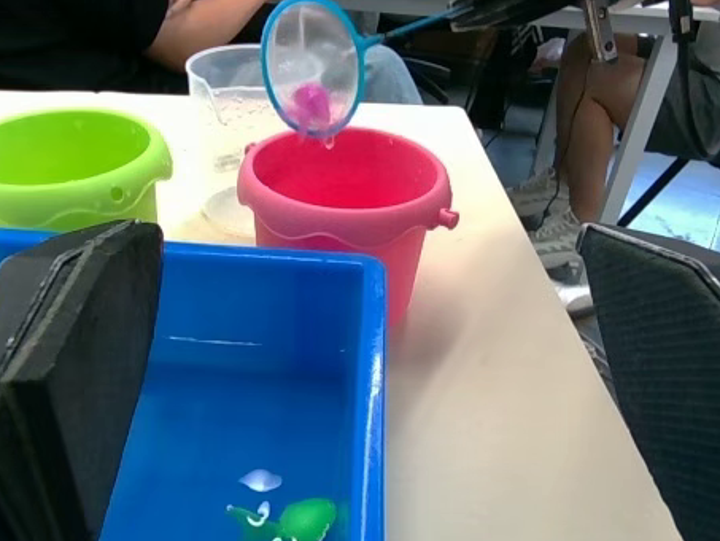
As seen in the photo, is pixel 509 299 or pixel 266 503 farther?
pixel 509 299

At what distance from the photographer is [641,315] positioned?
0.084 m

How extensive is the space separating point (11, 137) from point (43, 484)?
1.274 ft

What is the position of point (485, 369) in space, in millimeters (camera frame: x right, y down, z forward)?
(72, 58, 367)

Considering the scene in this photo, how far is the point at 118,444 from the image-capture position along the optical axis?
0.252 feet

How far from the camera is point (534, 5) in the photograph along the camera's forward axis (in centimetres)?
39.1

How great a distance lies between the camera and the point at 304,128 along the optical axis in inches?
14.71

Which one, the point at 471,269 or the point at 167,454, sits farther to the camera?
the point at 471,269

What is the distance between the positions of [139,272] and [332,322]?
230 millimetres

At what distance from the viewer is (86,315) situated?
0.065 m

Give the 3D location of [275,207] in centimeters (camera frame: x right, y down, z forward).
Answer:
(-4.4, -3.2, 31.8)

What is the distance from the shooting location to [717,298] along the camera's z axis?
2.75 inches

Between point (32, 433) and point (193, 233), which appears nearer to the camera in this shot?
point (32, 433)

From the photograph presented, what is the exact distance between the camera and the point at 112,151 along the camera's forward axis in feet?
1.323

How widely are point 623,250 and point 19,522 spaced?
0.265 feet

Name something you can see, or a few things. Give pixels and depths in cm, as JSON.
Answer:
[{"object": "green fish", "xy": [291, 524], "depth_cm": 23.9}]

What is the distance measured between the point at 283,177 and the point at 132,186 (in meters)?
0.094

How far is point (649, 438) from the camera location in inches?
3.25
